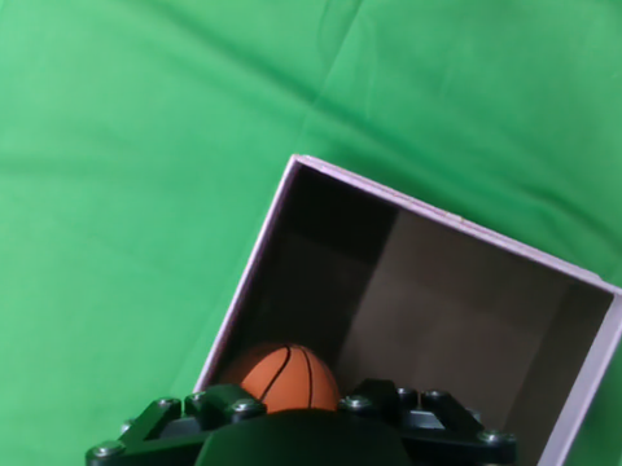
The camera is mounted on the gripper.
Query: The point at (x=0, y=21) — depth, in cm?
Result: It's about 32.0 cm away.
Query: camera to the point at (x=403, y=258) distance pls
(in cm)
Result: Looks like 30.4 cm.
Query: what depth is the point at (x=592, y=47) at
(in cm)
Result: I'd say 30.3 cm.
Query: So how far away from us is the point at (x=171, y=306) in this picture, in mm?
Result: The camera is 314 mm from the point at (x=171, y=306).
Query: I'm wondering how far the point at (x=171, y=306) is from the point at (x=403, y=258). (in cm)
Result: Somewhere around 12.6 cm.
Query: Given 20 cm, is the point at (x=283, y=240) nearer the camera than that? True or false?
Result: false
